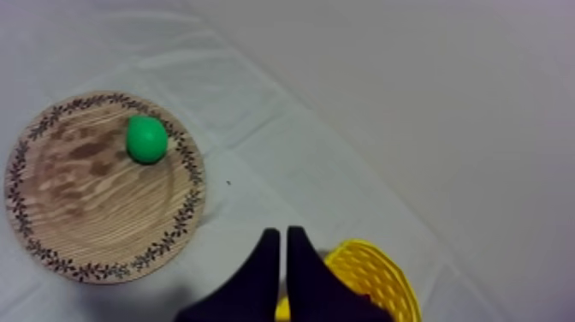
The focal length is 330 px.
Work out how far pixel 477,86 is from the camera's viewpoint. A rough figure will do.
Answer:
The camera is 49 centimeters from pixel 477,86.
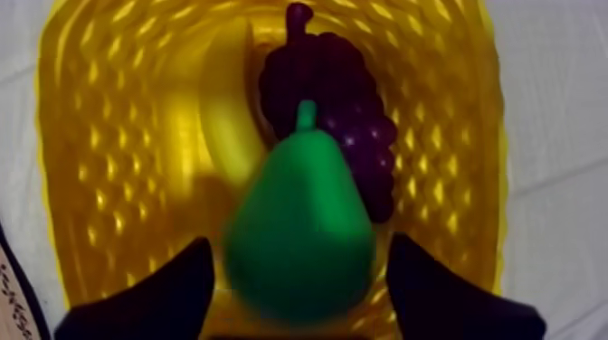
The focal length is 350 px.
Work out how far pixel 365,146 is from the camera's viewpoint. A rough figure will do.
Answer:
The camera is 17 centimeters from pixel 365,146.
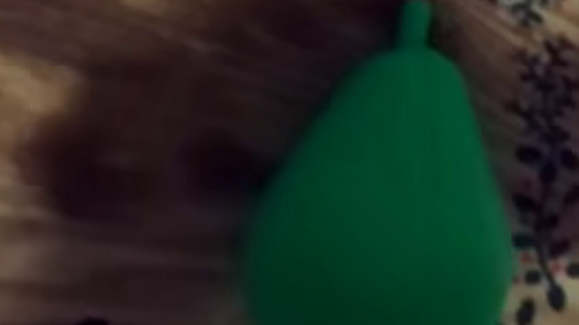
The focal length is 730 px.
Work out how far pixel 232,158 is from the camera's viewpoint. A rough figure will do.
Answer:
The camera is 19 centimeters from pixel 232,158.
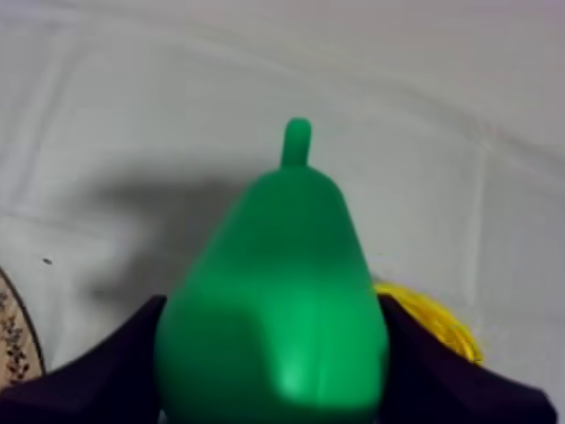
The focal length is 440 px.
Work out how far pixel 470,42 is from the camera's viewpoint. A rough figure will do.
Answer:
The camera is 36 centimeters from pixel 470,42.
